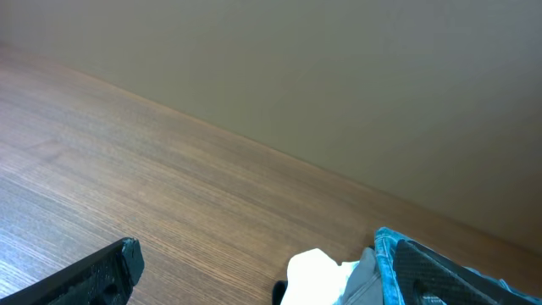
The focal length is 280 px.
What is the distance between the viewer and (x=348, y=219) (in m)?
0.47

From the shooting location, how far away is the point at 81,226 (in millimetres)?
301

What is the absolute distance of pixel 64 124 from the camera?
1.544 ft

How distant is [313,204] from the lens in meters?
0.48

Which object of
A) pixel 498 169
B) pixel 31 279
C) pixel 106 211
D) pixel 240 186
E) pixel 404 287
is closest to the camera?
pixel 404 287

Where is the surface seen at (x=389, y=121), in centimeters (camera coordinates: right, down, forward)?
(24.5, -6.1, 55.5)

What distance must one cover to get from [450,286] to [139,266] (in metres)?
0.10

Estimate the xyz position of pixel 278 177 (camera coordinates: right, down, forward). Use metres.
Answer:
(0.019, 0.050, 0.529)

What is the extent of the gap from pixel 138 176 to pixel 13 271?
18.2 centimetres

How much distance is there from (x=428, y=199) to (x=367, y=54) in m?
0.34

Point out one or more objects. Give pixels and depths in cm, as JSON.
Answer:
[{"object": "grey cloth", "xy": [365, 275], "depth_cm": 32.7}, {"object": "white garment", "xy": [318, 273], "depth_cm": 32.3}]

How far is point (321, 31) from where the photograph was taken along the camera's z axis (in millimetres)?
524

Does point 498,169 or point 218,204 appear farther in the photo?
point 498,169

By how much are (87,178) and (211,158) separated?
0.20m

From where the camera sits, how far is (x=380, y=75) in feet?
1.73

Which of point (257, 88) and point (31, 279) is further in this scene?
point (257, 88)

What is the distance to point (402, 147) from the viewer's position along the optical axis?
22.35 inches

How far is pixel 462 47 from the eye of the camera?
47.5 centimetres
